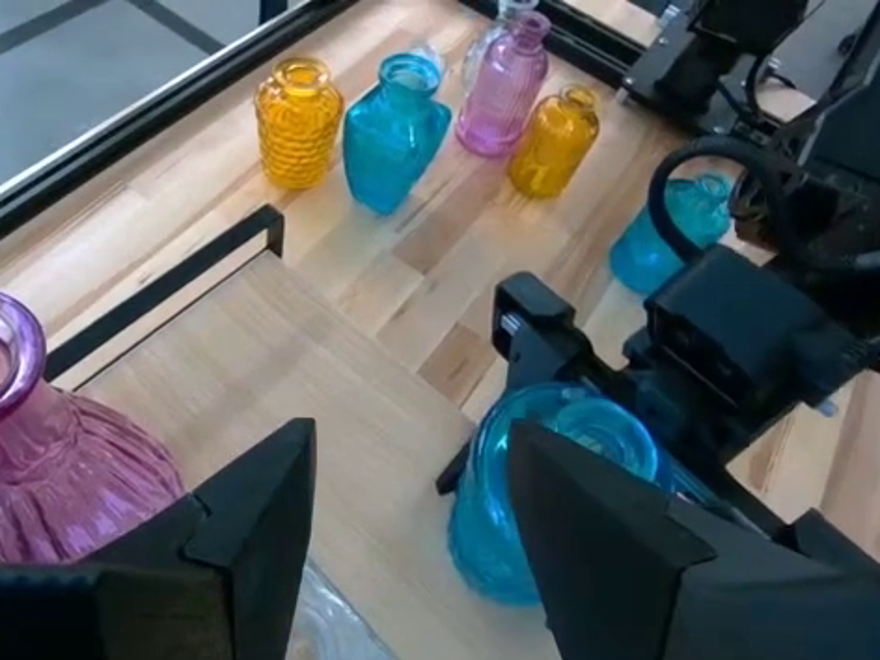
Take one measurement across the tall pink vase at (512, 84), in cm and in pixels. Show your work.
Physical span ≈ 5.8 cm
Edges: (477, 71), (536, 94)
Span in the image = sqrt((536 - 477)^2 + (94 - 71)^2) = 63 px
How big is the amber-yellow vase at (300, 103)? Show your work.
Physical span ≈ 10.4 cm
Edges: (300, 58), (300, 187)
Span in the image = 187 - 58 = 129 px
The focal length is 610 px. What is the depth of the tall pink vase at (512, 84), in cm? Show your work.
Distance = focal length * physical span / span in the image = 610 * 5.8 / 63 = 56.2 cm
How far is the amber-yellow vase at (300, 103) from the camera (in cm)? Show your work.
Distance = focal length * physical span / span in the image = 610 * 10.4 / 129 = 49.2 cm
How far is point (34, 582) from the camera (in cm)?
3.4
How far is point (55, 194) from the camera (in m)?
0.488
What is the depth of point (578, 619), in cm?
8.0
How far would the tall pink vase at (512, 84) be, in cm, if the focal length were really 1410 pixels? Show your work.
Distance = focal length * physical span / span in the image = 1410 * 5.8 / 63 = 129.8 cm
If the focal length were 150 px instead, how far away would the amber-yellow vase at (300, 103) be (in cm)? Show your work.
Distance = focal length * physical span / span in the image = 150 * 10.4 / 129 = 12.1 cm
